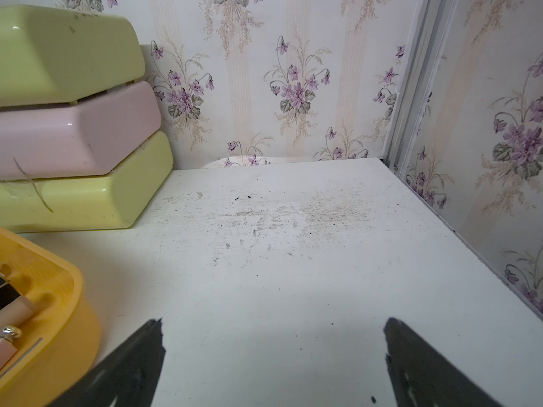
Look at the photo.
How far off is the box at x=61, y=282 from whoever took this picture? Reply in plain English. Depth: 20.7 centimetres.
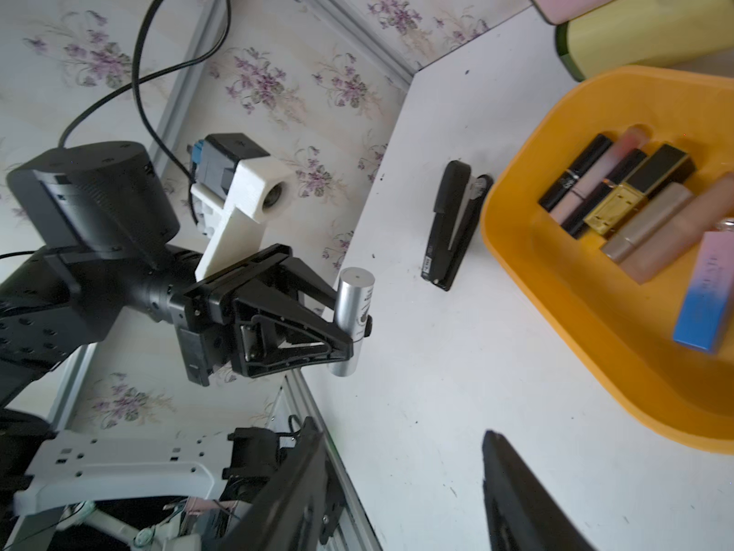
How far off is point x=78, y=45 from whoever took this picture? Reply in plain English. Depth: 54.8 centimetres.
